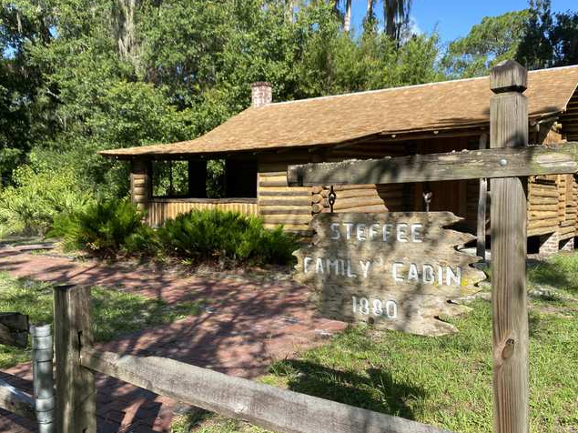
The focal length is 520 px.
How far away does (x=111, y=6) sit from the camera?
25.7 m

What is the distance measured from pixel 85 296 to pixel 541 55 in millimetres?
23194

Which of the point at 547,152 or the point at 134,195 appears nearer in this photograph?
the point at 547,152

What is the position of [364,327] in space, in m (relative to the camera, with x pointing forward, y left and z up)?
(6.11, -0.89, -1.31)

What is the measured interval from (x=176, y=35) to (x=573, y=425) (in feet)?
78.4

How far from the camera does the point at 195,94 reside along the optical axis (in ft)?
84.8

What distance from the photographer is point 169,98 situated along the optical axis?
79.4ft

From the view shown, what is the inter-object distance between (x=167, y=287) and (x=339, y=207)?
18.0 ft

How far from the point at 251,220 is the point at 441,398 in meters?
7.37

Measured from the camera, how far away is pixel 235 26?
80.2ft

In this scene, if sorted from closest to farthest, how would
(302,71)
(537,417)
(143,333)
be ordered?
(537,417) < (143,333) < (302,71)

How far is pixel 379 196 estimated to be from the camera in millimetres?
14647

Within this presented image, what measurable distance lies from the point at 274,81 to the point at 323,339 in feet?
64.4

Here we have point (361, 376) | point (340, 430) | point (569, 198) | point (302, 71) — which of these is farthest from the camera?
point (302, 71)

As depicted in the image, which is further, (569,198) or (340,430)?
(569,198)

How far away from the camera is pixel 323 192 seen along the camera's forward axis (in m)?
12.4

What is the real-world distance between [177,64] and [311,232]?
1640 centimetres

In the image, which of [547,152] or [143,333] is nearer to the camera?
[547,152]

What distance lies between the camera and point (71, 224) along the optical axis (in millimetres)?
11792

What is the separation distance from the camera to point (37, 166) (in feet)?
86.4

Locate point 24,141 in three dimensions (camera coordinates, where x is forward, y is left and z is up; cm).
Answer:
(2835, 1451, 411)

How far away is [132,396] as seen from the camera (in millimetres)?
4114

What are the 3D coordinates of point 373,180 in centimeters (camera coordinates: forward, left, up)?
(251, -41, 17)
